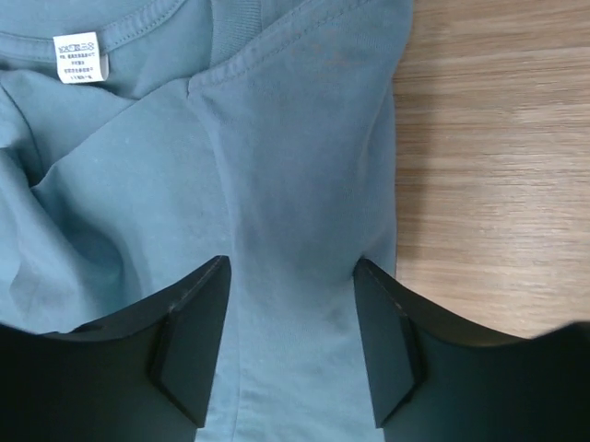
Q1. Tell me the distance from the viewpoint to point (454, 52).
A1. 4.9 inches

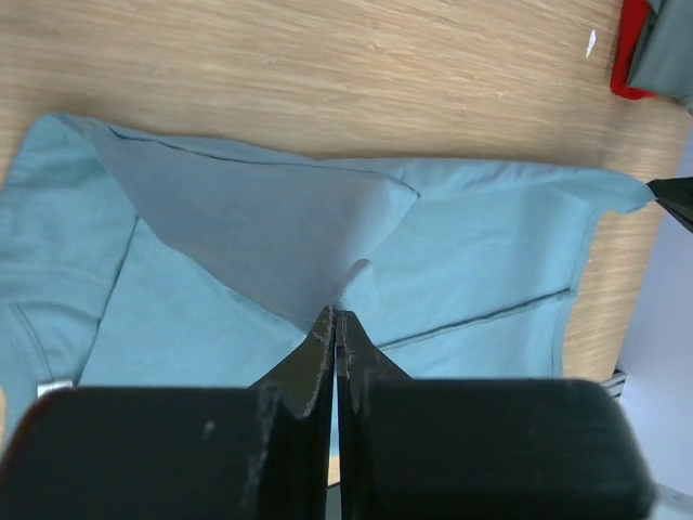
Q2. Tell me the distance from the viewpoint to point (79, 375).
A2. 12.1 inches

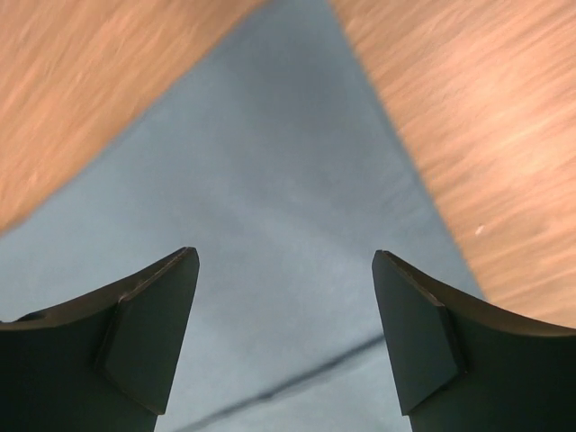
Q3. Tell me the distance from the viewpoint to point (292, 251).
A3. 9.6 inches

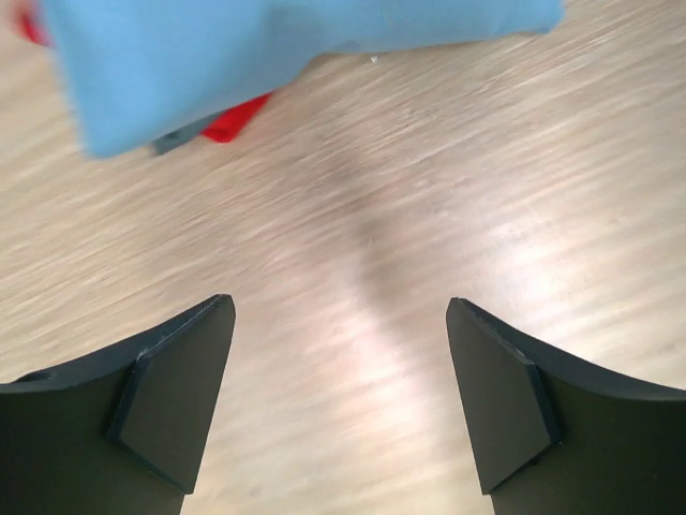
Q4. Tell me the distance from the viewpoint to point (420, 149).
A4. 10.2 inches

